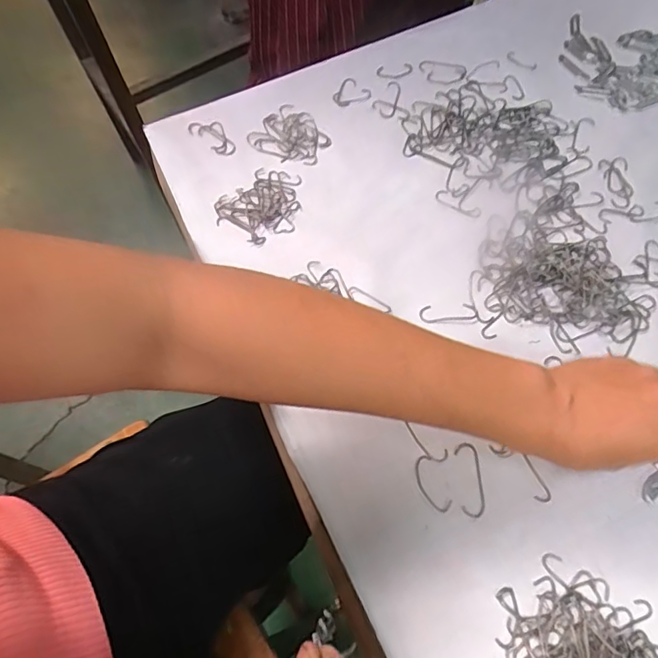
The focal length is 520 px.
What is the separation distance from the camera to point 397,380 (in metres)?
0.27

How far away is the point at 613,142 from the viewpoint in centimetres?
47.4

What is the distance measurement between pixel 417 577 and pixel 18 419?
3.651 ft

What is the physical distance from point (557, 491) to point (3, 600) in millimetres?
339

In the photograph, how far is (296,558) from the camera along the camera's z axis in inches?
15.53

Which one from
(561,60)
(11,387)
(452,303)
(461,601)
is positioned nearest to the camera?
(11,387)

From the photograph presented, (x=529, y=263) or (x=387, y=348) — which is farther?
(x=529, y=263)

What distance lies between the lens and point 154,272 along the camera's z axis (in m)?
0.23

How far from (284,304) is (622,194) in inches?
13.82

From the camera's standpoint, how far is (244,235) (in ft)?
1.45

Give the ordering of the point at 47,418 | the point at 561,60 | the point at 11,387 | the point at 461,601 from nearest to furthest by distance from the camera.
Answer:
1. the point at 11,387
2. the point at 461,601
3. the point at 561,60
4. the point at 47,418

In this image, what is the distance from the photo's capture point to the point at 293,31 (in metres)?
0.63

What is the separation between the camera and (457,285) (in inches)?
16.17

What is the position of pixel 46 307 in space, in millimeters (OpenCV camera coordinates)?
(-109, -8, 201)

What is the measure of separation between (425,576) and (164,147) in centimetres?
42.1

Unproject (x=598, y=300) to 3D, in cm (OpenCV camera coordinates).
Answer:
(21.0, -2.2, 40.4)

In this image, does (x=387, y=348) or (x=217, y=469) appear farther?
(x=217, y=469)

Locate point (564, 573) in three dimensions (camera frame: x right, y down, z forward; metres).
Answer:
(0.148, 0.154, 0.326)

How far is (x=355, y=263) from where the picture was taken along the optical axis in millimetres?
413

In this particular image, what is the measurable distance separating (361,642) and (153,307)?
0.28 meters

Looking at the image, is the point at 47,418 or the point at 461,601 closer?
the point at 461,601

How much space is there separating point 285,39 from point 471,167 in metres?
0.32

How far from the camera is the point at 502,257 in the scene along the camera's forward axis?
1.386ft
